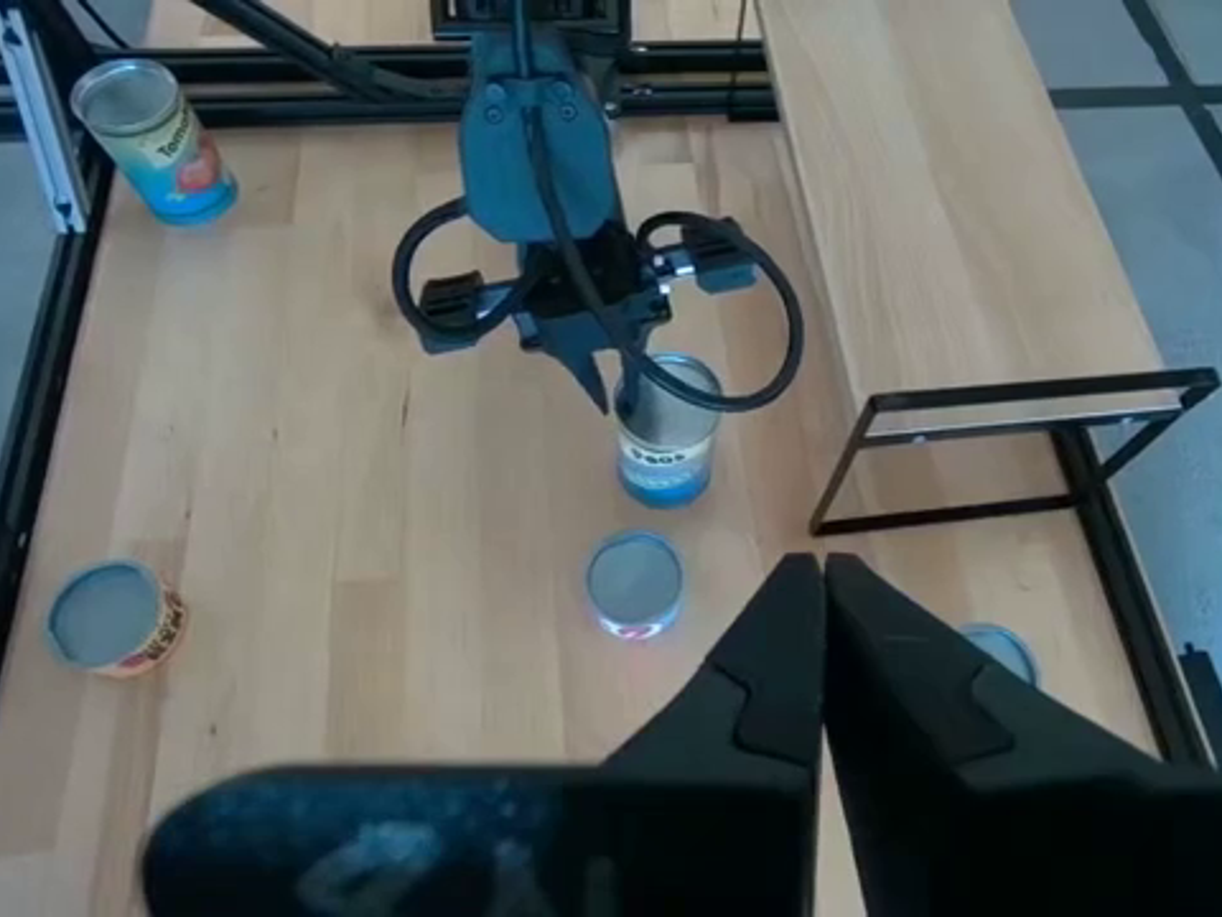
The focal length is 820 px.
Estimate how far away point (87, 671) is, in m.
0.497
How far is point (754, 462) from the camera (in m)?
0.606
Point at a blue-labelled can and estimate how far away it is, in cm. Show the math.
Pixel: (128, 103)
Endpoints: (120, 170), (192, 113)
Apparent size = √((192 - 120)² + (170 - 113)²) = 92 px
Physical size ≈ 6.7 cm
Distance from the camera = focal length · physical size / apparent size = 820 · 6.7 / 92 = 59.7 cm
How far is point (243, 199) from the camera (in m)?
0.664
